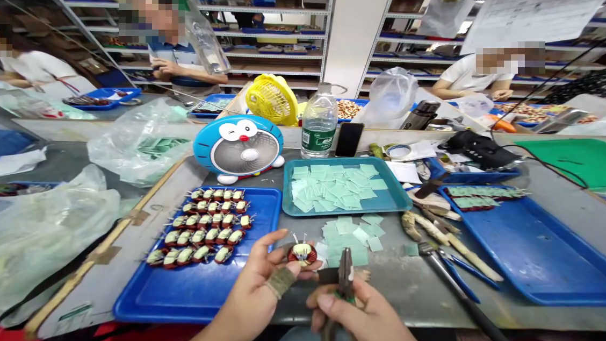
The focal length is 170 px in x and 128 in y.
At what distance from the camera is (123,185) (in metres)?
0.562

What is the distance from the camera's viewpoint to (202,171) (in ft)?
1.763

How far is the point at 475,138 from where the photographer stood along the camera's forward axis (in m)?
0.523

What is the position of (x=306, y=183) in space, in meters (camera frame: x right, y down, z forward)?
(0.009, 0.049, 0.524)

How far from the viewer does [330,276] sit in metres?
0.263

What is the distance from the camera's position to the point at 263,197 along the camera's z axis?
0.501 m

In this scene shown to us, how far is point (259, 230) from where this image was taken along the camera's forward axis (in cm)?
42.9

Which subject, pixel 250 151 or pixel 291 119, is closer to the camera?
pixel 250 151

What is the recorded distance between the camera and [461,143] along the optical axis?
546 mm

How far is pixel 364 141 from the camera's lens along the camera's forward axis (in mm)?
617

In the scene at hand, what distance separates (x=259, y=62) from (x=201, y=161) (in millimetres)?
2085

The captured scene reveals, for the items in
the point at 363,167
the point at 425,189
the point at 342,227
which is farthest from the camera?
the point at 363,167

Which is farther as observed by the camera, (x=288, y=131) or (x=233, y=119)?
(x=288, y=131)

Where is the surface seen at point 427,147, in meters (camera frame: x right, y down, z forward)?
(0.423, -0.104, 0.575)

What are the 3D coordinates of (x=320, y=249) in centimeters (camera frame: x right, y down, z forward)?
(4.1, 23.9, 40.1)

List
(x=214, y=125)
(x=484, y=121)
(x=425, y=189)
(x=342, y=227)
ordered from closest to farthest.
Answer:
(x=214, y=125) < (x=342, y=227) < (x=425, y=189) < (x=484, y=121)

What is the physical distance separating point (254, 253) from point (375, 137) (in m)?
0.588

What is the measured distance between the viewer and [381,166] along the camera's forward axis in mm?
568

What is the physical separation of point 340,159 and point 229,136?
376 millimetres

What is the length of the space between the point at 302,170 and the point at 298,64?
1941mm

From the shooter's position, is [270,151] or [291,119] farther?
[291,119]

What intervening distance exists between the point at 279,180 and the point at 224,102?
2.295ft

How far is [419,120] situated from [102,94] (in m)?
1.715
